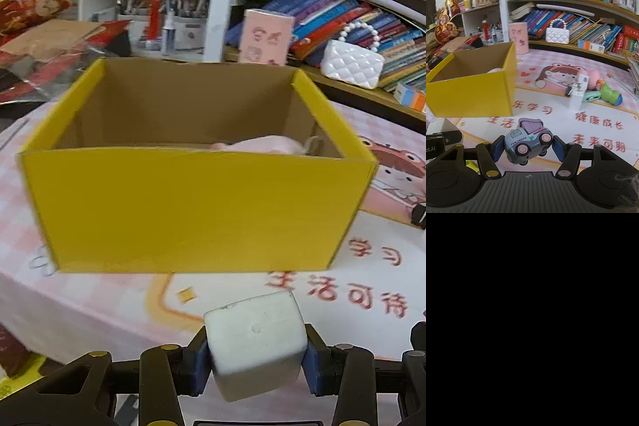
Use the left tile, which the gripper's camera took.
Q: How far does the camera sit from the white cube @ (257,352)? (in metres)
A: 0.119 m
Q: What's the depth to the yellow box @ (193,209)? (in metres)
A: 0.216 m
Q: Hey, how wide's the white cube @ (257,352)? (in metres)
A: 0.037 m
